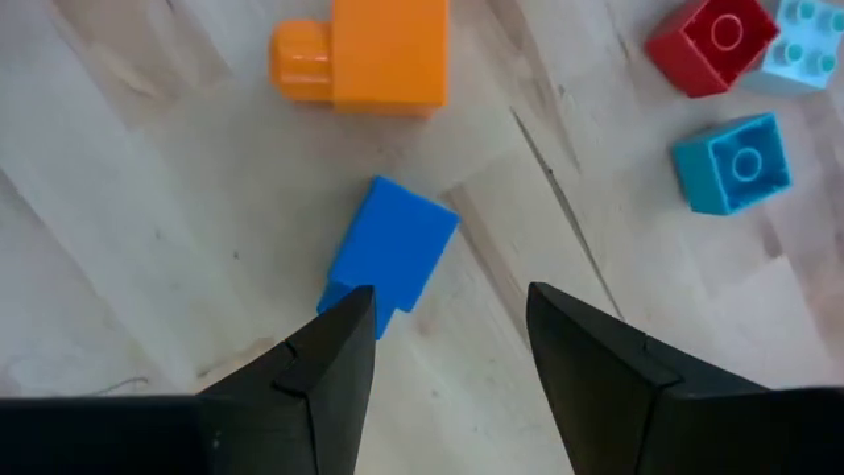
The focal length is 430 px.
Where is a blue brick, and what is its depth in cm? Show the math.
Position in the image: (391, 251)
Opposite edges: (342, 240), (426, 282)
Size in the image = sqrt((426 - 342)^2 + (282 - 240)^2) = 94 px
Actual size ≈ 3.2 cm
Depth = focal length * actual size / size in the image = 430 * 3.2 / 94 = 14.6 cm
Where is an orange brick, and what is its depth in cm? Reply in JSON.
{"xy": [372, 53], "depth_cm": 13.7}
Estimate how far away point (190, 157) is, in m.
0.161
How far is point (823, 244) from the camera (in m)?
0.207
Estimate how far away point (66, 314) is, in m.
0.162
